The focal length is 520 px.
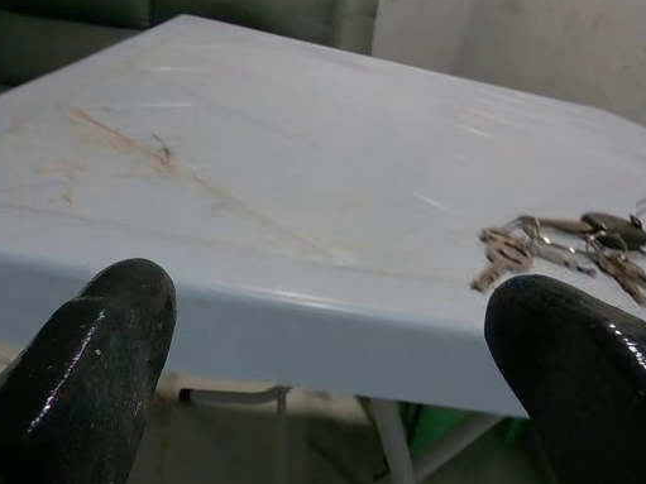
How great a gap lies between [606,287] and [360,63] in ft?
1.95

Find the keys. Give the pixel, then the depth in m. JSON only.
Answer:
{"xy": [575, 249], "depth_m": 0.291}

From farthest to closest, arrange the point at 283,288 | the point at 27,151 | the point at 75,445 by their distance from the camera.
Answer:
the point at 27,151 > the point at 283,288 > the point at 75,445

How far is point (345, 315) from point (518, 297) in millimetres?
108

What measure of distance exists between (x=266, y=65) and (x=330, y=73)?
89 millimetres

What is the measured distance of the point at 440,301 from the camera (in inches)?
8.50

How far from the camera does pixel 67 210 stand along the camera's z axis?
21.3 centimetres

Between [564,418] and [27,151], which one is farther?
[27,151]

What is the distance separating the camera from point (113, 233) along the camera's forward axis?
20.6 centimetres

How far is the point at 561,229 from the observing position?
0.31m

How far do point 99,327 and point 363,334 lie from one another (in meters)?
0.14

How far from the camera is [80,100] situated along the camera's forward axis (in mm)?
346

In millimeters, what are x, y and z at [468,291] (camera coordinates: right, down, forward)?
(64, 22, 228)

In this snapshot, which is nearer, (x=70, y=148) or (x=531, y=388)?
(x=531, y=388)

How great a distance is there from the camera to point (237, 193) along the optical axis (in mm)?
267

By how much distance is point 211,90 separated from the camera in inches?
17.82

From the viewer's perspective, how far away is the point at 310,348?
0.657ft

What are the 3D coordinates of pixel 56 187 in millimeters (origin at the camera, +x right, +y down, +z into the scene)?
(-122, -25, 229)
